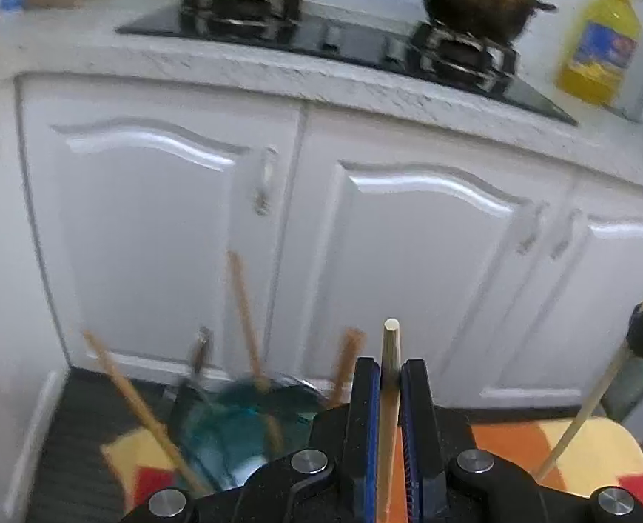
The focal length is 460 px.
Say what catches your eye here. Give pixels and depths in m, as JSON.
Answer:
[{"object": "teal holder", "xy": [245, 433], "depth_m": 0.309}, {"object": "pale chopstick", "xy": [389, 374], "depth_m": 0.118}]

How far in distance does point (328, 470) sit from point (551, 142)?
654 mm

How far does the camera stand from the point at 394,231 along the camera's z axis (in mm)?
720

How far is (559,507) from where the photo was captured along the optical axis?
6.4 centimetres

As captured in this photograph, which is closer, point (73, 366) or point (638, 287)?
point (638, 287)

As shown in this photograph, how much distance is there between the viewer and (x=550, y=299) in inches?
32.45

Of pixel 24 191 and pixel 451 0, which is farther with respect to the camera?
pixel 451 0

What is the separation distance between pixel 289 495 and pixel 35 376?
35.61 inches

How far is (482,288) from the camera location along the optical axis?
31.40 inches

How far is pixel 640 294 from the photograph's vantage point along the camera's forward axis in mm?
828

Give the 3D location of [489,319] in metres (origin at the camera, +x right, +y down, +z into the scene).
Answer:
(0.329, 0.115, 0.851)

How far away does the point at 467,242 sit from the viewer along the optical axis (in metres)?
0.736

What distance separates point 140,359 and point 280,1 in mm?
778

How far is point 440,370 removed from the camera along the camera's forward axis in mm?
941

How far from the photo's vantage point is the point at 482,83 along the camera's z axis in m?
0.704

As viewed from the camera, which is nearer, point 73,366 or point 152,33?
point 152,33

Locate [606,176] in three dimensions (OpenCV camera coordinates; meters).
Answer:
(0.476, -0.147, 0.652)

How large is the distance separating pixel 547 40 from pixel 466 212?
0.718 meters
